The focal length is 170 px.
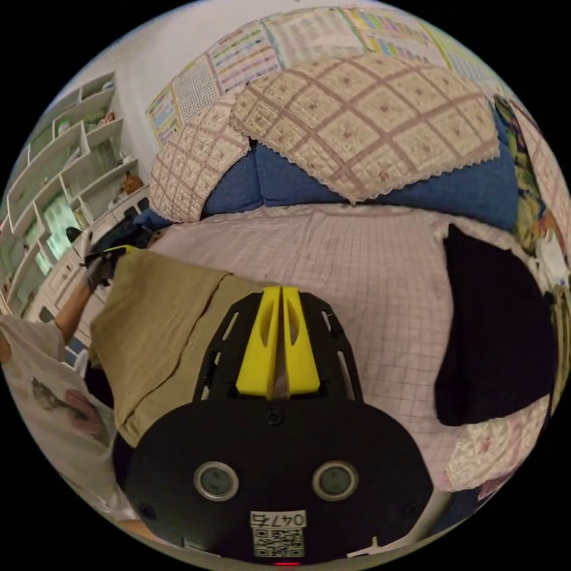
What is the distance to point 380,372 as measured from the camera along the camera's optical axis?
0.19 meters

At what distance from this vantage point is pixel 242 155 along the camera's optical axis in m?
0.59

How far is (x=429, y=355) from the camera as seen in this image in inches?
7.01

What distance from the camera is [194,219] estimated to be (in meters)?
0.83

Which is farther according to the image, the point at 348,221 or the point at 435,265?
the point at 348,221

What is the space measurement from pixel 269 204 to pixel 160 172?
95.7 cm

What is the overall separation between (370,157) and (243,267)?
49.2 cm

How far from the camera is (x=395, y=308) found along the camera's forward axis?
0.24m

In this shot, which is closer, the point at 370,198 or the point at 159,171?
the point at 370,198

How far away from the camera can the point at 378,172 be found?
1.247ft

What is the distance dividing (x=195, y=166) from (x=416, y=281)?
3.400 feet

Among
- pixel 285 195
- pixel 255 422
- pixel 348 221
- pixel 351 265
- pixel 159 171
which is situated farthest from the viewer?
pixel 159 171

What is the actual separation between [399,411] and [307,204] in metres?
0.65

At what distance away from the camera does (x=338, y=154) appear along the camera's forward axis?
40.5 centimetres

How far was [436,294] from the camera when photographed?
0.23 metres

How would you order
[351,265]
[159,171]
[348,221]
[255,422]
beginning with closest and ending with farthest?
[255,422] → [351,265] → [348,221] → [159,171]

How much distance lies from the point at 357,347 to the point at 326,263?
0.19 metres

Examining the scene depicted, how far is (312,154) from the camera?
1.437ft

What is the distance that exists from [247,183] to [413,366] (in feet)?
2.75

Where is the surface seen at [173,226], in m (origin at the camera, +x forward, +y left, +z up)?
(0.928, 0.761, 0.424)

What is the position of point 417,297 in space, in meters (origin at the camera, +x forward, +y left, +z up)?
(0.242, -0.230, -0.013)

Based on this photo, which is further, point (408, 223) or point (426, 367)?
point (408, 223)

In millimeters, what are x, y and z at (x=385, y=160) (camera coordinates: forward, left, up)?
(352, -288, 375)
